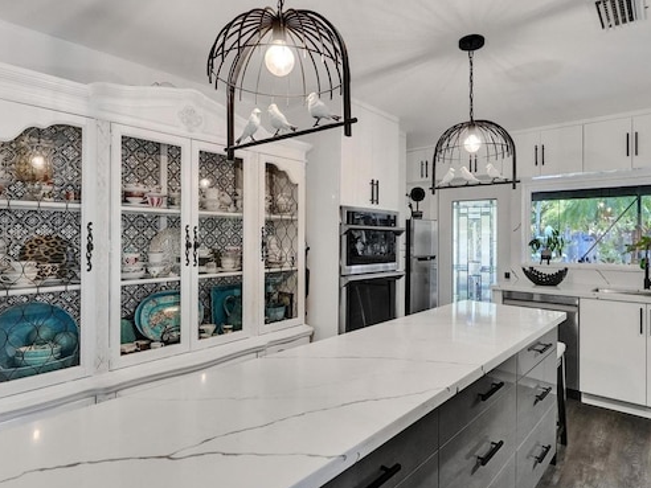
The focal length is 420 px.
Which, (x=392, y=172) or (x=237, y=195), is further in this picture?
(x=392, y=172)

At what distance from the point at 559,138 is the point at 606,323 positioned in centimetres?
160

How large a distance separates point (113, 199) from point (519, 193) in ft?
11.7

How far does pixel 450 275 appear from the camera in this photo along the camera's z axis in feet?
14.6

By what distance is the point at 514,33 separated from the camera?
203 centimetres

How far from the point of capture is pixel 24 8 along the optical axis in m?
1.96

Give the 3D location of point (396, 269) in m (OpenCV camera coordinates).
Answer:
(0.59, 0.21, 3.46)

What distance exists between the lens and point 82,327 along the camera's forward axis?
2.01 metres

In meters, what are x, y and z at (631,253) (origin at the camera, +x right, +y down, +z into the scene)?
(2.69, 0.08, 3.56)

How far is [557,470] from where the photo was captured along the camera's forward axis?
2.35 m

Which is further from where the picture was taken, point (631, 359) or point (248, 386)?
point (631, 359)

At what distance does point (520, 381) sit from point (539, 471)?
0.64 metres

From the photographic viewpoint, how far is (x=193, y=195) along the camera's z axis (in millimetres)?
2392

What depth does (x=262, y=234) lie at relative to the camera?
2726 mm

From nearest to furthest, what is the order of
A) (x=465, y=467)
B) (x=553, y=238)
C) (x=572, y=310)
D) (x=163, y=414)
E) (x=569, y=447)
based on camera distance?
(x=163, y=414) → (x=465, y=467) → (x=569, y=447) → (x=572, y=310) → (x=553, y=238)

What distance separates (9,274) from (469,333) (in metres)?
1.99

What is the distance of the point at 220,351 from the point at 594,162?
10.7 feet

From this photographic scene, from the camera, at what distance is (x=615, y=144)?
3.29 m

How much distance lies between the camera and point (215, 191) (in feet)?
8.35

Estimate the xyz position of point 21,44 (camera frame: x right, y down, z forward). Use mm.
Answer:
(-1520, -1004, 2143)

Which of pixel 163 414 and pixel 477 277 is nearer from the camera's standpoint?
pixel 163 414

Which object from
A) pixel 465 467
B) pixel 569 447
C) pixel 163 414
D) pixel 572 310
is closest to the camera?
pixel 163 414

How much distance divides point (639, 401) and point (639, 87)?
7.33 feet
